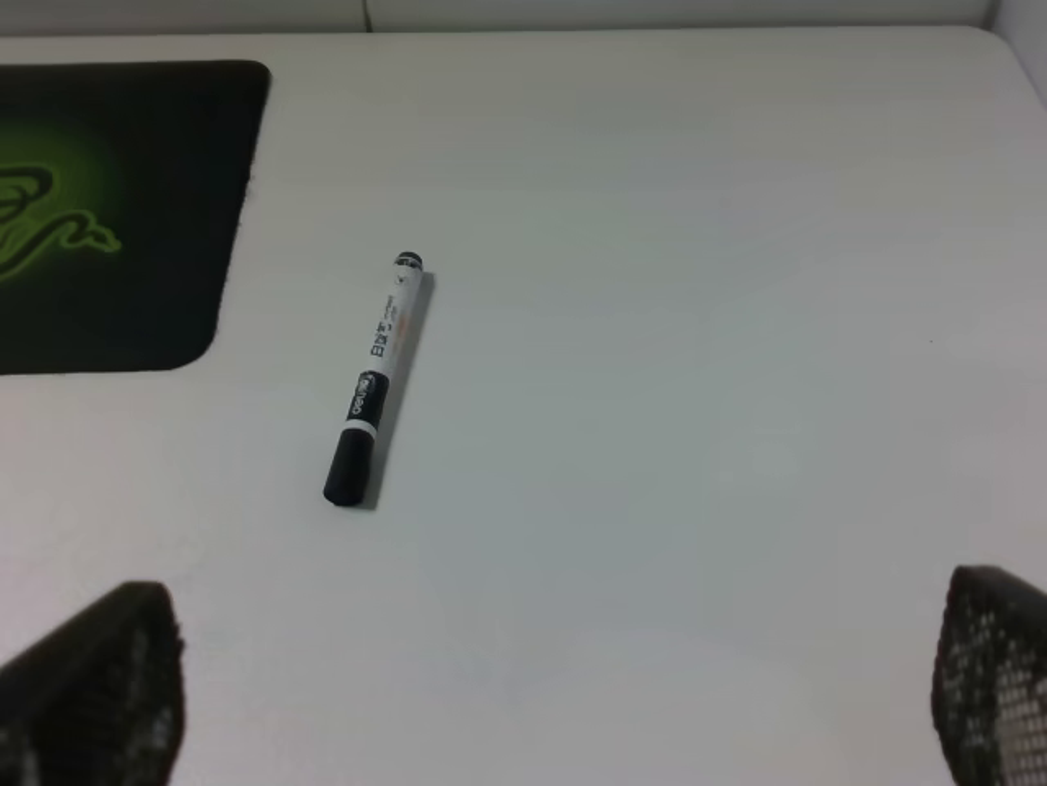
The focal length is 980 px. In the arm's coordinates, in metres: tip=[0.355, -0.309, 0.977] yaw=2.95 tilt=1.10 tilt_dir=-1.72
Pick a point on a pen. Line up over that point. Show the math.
Pen: at (373, 377)
Going straight down, the gripper lands: below the picture
Offset right in the picture ≈ -0.086 m
Offset up in the picture ≈ 0.241 m
Picture right, in the arm's axes = (cos(yaw), sin(yaw)) = (cos(2.95), sin(2.95)) = (-0.982, 0.190)
Picture up, in the arm's axes = (-sin(yaw), cos(yaw)) = (-0.190, -0.982)
Move = offset right × picture right + offset up × picture up = -0.086 × (-0.982, 0.190) + 0.241 × (-0.190, -0.982) = (0.039, -0.253) m
Target = tip + move = (0.355, -0.309) + (0.039, -0.253) = (0.394, -0.562) m
Distance to move = √(0.039² + (-0.253)²) = 0.256 m
Lined up before the move (within 0.02 m)? 0.256 ≥ 0.02, so no
